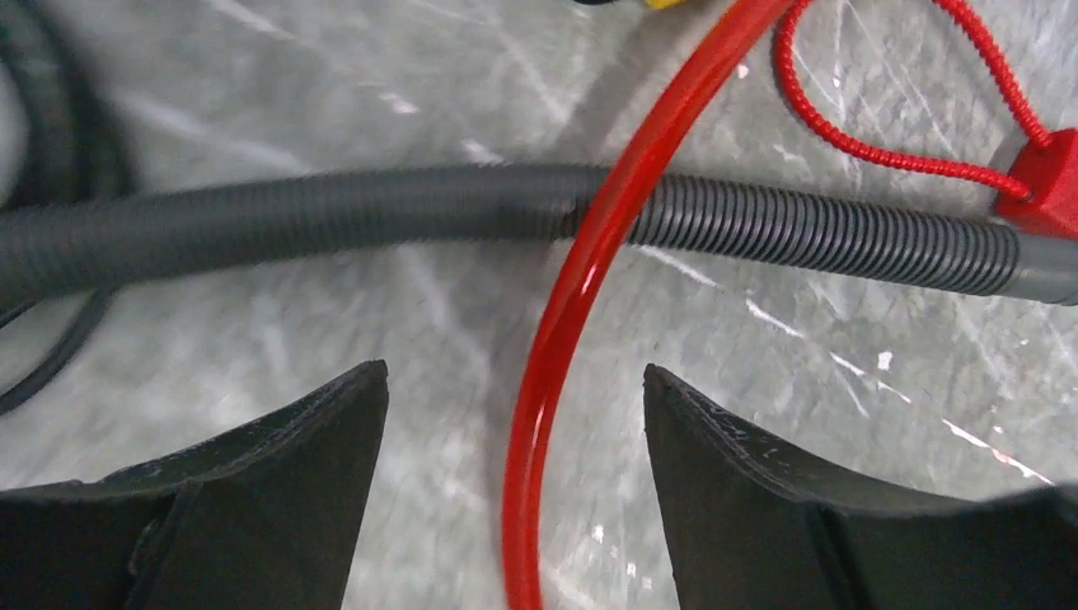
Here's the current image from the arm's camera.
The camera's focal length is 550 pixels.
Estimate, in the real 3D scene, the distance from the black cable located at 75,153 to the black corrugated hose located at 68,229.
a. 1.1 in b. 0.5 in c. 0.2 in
a. 1.1 in
